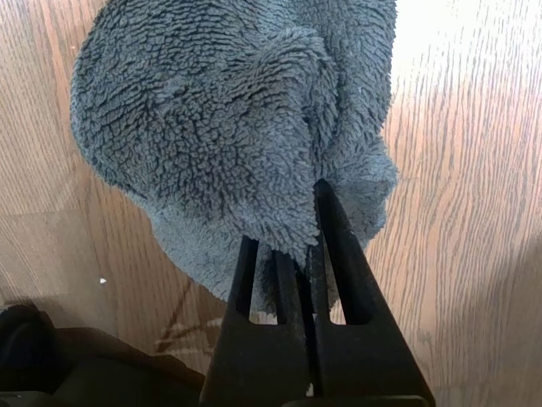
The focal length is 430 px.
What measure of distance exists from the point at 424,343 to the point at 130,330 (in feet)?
1.260

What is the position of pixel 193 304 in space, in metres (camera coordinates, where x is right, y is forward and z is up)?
(-0.098, 0.527, -0.123)

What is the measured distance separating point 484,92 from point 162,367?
1.651 ft

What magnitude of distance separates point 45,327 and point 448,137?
1.701 feet

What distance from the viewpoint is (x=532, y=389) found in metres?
0.608

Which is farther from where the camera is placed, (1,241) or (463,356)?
(463,356)

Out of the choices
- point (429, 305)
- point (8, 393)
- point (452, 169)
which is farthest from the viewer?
point (429, 305)

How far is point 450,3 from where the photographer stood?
406 mm

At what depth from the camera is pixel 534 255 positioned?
520mm

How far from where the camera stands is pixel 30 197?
1.523 feet

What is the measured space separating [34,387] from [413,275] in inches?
17.88

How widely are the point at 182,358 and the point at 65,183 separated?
27.0cm

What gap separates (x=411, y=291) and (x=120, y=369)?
1.202 feet

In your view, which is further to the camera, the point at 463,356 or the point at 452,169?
the point at 463,356

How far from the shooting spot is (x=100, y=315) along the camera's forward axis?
20.84 inches

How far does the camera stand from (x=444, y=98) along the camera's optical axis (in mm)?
442

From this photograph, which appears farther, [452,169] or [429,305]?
[429,305]

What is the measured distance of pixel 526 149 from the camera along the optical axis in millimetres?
466

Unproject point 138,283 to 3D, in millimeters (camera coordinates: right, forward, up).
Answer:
(-162, 512, -95)

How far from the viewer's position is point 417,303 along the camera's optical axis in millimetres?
542

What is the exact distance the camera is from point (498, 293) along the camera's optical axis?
54.1cm

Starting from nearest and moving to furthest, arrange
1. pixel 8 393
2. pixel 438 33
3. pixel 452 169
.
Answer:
pixel 8 393, pixel 438 33, pixel 452 169

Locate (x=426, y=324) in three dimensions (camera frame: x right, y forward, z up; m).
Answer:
(0.198, 0.557, -0.155)
